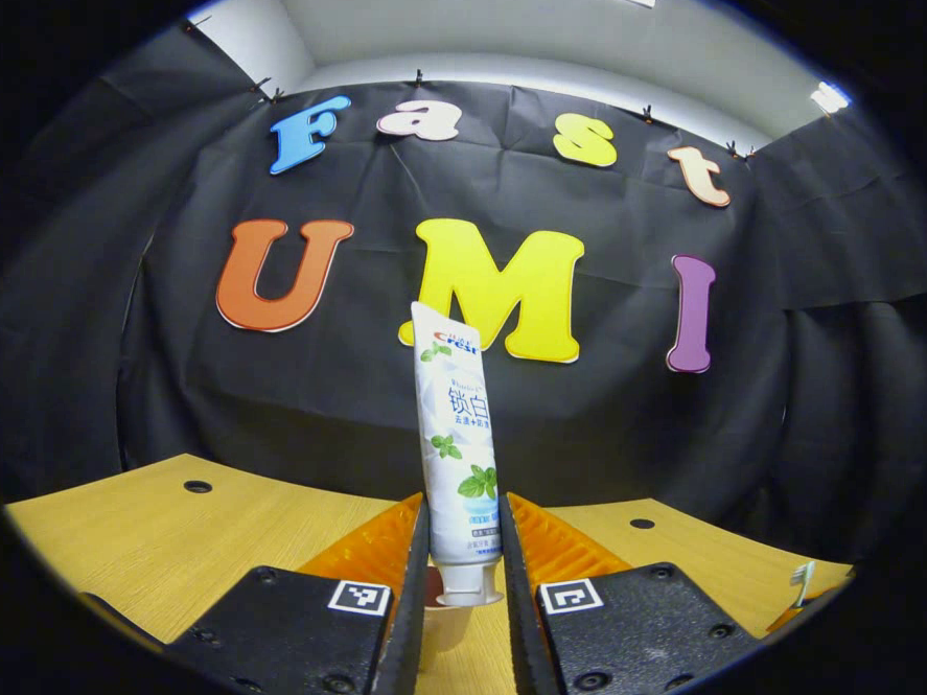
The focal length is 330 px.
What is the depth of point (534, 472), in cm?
60.7
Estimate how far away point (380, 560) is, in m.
0.084
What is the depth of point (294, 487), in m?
0.515
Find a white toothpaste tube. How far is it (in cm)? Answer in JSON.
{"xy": [459, 473], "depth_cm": 13.0}
